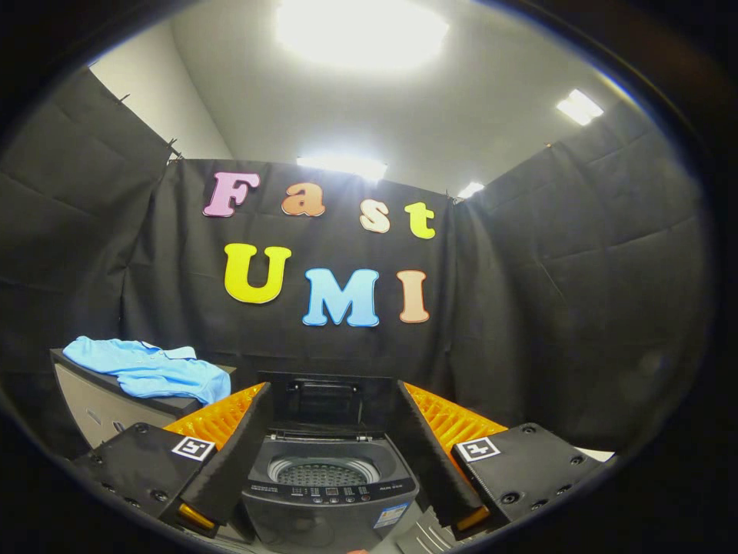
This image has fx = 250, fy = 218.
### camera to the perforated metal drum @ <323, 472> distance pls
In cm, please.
Estimated at 39.0 centimetres.

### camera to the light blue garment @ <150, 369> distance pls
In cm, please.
Estimated at 28.0 centimetres.

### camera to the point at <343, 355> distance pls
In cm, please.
Estimated at 105.5 centimetres.

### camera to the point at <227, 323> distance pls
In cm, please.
Estimated at 96.5 centimetres.

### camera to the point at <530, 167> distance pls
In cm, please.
Estimated at 86.4 centimetres.

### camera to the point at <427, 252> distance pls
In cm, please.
Estimated at 133.2 centimetres.

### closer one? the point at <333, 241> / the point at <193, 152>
Looks like the point at <333, 241>.

